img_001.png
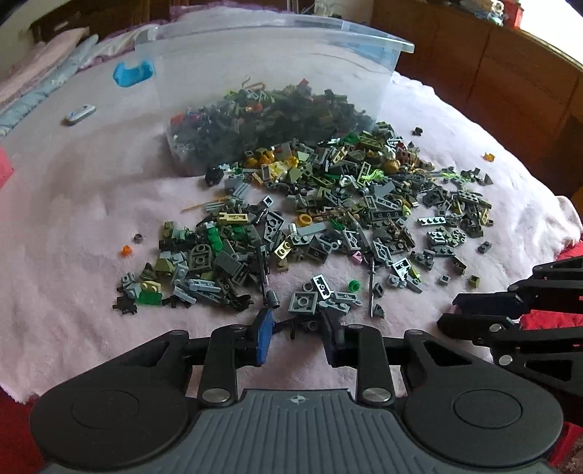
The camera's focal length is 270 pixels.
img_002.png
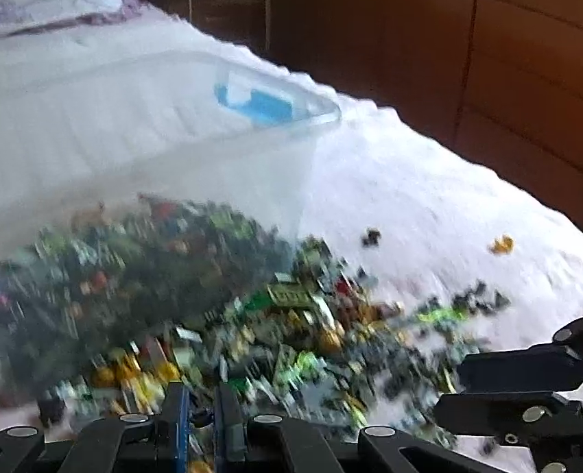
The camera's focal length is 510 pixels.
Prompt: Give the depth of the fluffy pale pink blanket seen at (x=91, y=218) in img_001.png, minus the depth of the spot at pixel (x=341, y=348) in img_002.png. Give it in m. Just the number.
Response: -0.127

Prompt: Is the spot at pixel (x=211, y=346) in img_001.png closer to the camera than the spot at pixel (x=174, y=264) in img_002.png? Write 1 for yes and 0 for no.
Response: 1

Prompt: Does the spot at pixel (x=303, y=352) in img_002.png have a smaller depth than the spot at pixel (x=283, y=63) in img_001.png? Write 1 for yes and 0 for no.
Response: 0

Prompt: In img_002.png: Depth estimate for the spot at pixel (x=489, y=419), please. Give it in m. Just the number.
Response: 0.174

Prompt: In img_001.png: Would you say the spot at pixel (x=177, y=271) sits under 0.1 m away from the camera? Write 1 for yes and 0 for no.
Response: 0

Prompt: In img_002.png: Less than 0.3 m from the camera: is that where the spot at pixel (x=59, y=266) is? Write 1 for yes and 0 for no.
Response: 1

